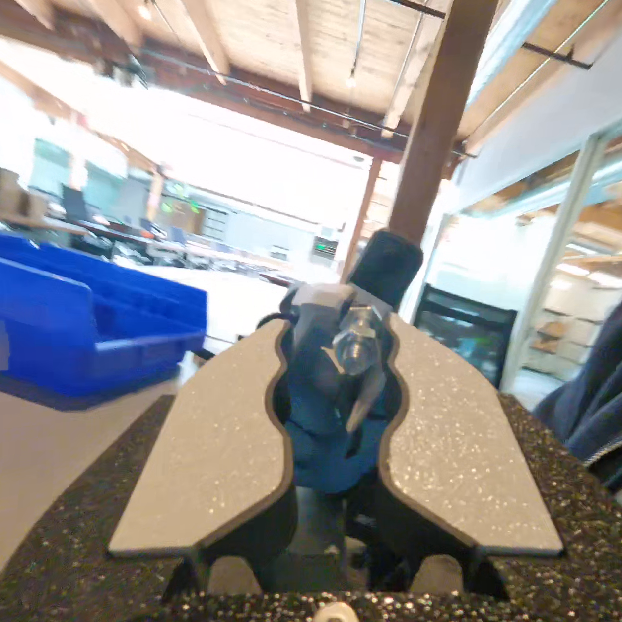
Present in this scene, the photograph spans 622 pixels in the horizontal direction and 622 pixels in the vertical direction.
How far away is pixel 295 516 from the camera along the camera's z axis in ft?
0.245

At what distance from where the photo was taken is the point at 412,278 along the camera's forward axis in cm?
30.2

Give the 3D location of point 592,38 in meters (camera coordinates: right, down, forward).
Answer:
(2.214, -2.083, 3.256)

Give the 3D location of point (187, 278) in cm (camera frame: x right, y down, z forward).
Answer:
(-48.0, -10.7, 164.9)

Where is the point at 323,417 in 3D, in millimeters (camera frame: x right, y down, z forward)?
(9, 67, 237)

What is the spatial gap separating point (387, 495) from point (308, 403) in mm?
172

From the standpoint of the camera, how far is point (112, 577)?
0.056m

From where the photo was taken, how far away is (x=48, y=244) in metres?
0.589

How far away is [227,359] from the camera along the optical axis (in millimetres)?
105

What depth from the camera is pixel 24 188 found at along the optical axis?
2.754 metres

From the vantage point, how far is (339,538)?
0.823ft

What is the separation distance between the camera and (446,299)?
1.695 metres

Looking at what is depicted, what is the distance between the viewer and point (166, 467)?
73mm
